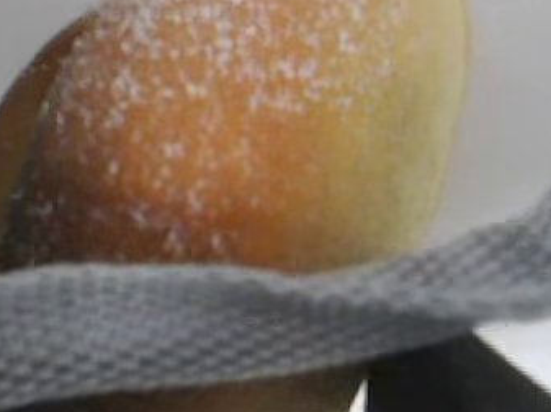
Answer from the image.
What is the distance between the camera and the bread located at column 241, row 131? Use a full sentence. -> In this image, the depth of the bread located at column 241, row 131 is roughly 0.09 meters.
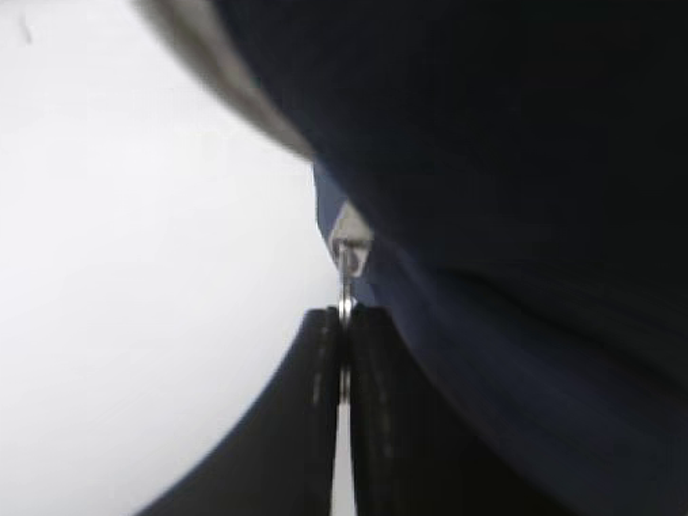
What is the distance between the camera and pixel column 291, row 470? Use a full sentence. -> In this image, the depth of pixel column 291, row 470 is roughly 0.07 meters.
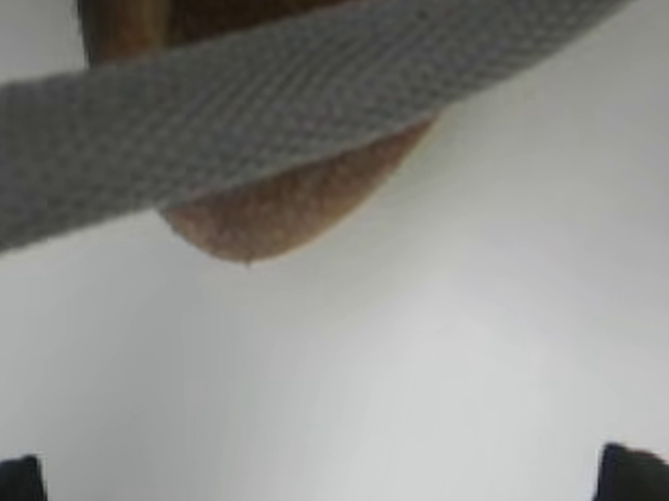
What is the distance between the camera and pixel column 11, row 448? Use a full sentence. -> In this image, the depth of pixel column 11, row 448 is roughly 0.24 meters.
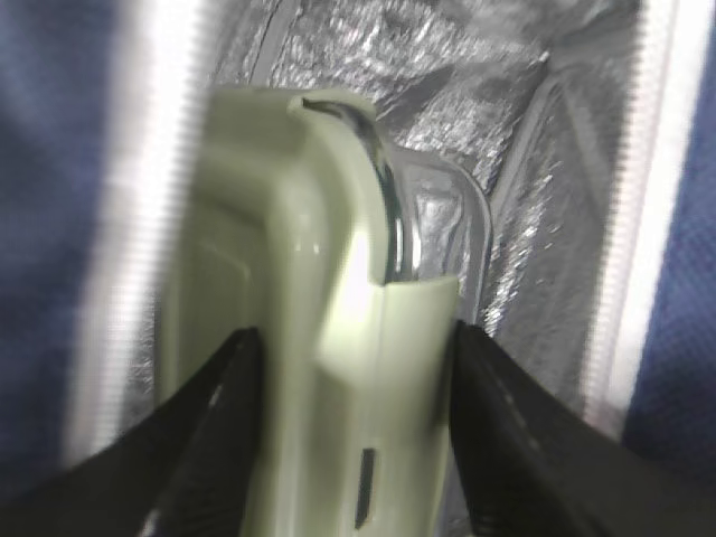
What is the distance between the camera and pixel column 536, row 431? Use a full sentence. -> In this image, the depth of pixel column 536, row 431 is roughly 0.08 meters.
